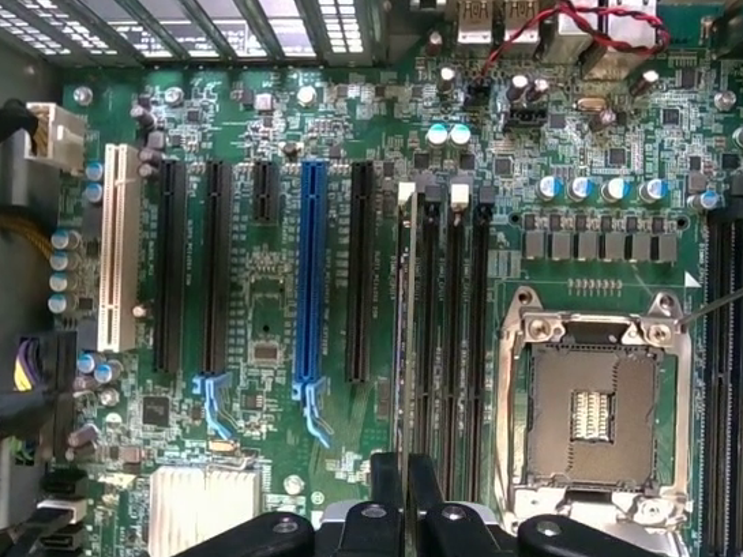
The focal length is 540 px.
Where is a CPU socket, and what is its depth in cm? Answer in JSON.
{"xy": [592, 411], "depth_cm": 21.7}
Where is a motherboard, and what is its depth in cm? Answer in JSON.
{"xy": [266, 345], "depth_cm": 22.9}
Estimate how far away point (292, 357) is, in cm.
22.8
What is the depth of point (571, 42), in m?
0.201
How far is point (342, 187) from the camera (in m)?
0.227
